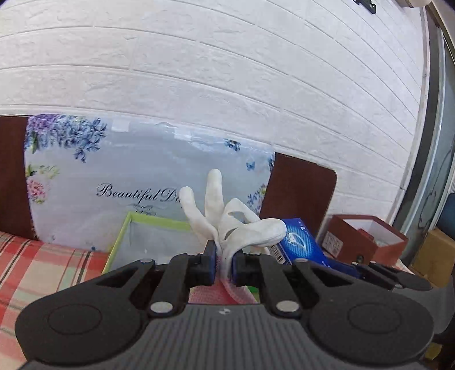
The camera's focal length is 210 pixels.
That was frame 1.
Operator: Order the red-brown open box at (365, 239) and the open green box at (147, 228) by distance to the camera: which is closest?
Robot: open green box
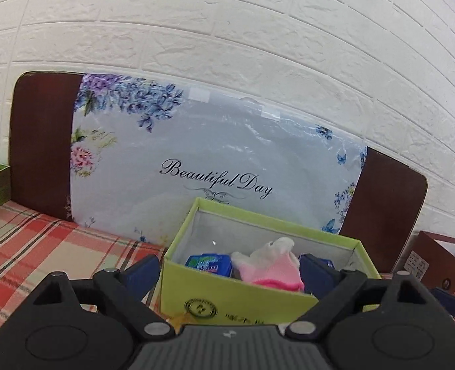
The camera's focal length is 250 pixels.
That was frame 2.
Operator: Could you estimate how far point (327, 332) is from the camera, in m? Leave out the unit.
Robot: 0.058
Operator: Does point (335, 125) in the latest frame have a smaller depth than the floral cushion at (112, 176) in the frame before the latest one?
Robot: No.
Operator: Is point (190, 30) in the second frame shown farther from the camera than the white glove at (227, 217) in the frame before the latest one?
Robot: Yes.
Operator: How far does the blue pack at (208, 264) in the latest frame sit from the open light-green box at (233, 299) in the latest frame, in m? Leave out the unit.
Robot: 0.057
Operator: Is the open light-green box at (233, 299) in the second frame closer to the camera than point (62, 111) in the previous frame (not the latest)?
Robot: Yes.
